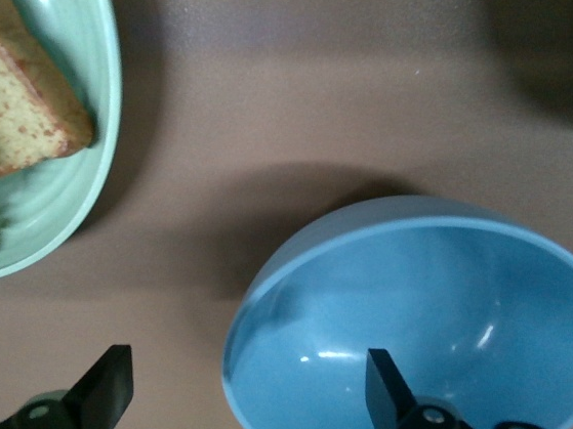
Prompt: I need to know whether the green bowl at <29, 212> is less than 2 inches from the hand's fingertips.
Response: No

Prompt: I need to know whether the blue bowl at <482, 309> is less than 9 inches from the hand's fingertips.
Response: Yes

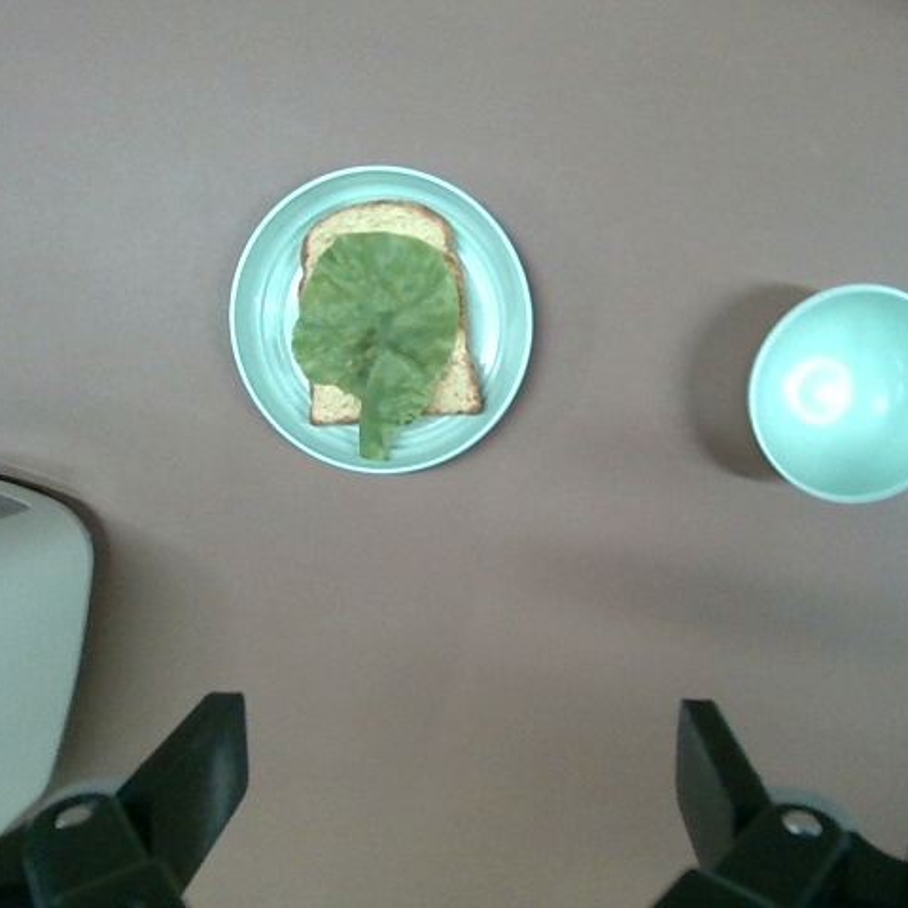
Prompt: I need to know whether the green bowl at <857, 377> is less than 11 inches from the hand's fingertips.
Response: No

